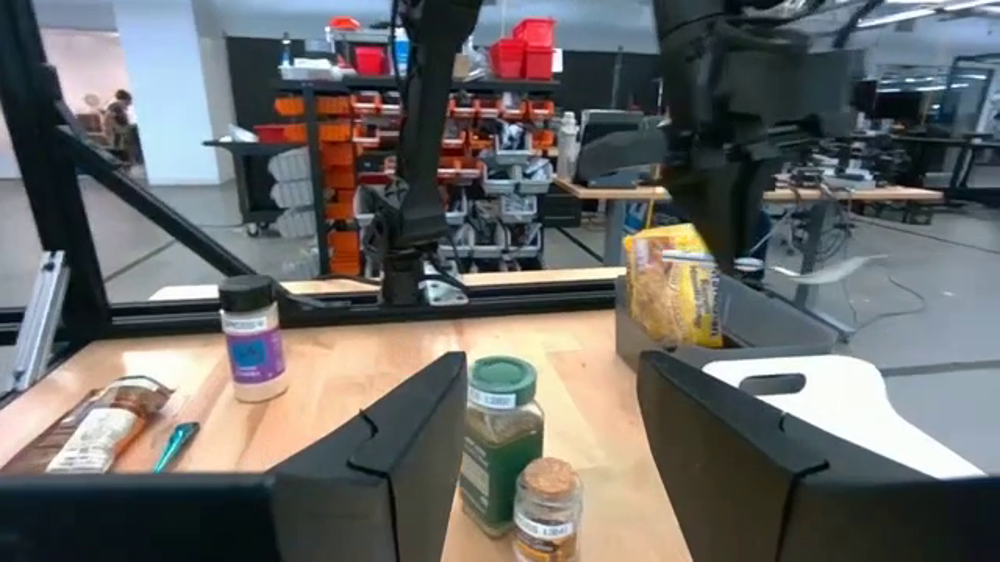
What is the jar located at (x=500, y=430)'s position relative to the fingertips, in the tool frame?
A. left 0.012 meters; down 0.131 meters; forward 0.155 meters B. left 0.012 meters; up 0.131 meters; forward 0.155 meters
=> A
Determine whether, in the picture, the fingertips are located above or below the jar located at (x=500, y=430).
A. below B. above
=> B
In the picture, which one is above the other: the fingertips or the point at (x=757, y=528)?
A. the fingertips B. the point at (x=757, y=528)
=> A
